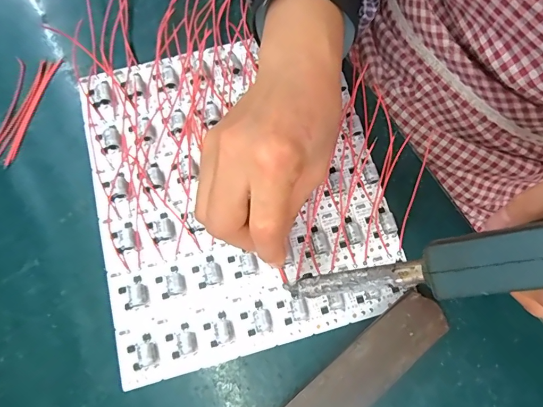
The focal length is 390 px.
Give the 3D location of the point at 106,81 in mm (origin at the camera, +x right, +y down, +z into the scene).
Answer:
(-127, -97, 335)

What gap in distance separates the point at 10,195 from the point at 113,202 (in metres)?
0.081

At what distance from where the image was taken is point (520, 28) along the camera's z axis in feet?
0.710

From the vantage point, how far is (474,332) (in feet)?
0.803

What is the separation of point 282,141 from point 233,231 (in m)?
0.063

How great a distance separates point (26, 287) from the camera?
29.8 cm

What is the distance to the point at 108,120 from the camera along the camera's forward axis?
325mm

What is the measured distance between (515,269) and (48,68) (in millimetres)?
372

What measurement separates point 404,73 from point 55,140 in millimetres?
300

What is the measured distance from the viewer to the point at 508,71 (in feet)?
0.814

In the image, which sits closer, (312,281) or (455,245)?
(455,245)

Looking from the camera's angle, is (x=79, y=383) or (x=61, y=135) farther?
(x=61, y=135)

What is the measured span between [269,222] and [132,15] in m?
0.244

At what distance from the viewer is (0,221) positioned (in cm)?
31.4

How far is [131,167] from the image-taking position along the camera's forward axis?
308 millimetres

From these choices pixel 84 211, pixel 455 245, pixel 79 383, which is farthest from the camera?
pixel 84 211

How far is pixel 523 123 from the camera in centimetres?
31.3

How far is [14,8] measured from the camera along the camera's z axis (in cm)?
37.8

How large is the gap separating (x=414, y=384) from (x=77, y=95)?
33.5 cm

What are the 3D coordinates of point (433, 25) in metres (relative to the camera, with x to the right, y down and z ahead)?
(0.136, -0.148, 0.313)

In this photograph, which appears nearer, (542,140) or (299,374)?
(299,374)

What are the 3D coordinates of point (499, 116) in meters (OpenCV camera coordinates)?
(0.201, -0.077, 0.320)

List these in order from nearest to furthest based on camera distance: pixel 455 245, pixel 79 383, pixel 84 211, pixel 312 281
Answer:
pixel 455 245 < pixel 312 281 < pixel 79 383 < pixel 84 211
